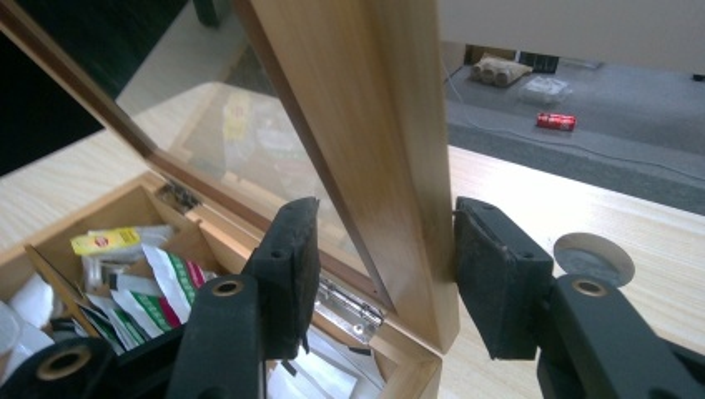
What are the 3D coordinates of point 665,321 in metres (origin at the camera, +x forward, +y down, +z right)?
(0.215, 0.073, 0.188)

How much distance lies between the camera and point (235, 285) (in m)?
0.07

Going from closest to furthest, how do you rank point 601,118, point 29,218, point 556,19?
point 29,218, point 556,19, point 601,118

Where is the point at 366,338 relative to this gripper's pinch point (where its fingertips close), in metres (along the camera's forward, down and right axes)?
(0.034, 0.050, -0.003)

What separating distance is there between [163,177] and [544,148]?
1.44m

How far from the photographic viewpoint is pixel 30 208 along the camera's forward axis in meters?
0.35

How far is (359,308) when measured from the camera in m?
0.16

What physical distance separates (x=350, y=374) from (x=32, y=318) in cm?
15.3

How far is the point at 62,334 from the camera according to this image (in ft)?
0.52

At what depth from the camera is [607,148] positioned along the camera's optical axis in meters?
1.35

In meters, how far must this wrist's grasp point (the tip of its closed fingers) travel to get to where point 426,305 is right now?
0.03

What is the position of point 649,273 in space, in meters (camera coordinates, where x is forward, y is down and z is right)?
(0.240, 0.050, 0.199)

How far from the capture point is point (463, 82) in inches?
72.12

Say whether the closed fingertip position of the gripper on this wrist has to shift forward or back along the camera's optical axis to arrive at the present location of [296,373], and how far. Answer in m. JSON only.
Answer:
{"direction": "forward", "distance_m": 0.049}

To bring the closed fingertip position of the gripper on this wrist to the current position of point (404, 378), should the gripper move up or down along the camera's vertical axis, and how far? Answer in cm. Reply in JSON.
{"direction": "down", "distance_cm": 5.9}

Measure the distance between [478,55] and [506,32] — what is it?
65.1cm

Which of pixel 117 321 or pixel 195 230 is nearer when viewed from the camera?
pixel 117 321

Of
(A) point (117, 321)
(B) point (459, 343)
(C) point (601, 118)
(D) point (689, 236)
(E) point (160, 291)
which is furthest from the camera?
(C) point (601, 118)

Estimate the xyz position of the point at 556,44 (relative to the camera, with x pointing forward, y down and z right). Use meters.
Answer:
(1.250, -0.541, 0.712)

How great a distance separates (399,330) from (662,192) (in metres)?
1.42

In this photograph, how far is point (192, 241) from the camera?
20.6cm

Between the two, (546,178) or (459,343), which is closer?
(459,343)

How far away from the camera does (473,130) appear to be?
1.51m

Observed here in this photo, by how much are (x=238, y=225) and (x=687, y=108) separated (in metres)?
1.99

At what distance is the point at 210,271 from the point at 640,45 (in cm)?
143.7

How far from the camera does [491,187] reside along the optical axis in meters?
0.32

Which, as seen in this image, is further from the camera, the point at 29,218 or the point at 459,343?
the point at 29,218
